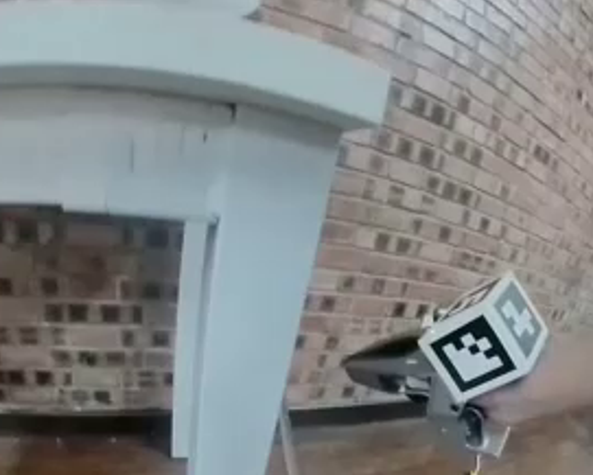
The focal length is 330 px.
table leg (x, y) ... (237, 336)
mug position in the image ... not in the image
measured depth of the surface at (517, 248) ... 1.098 metres
depth of the surface at (298, 279) ... 0.165 metres
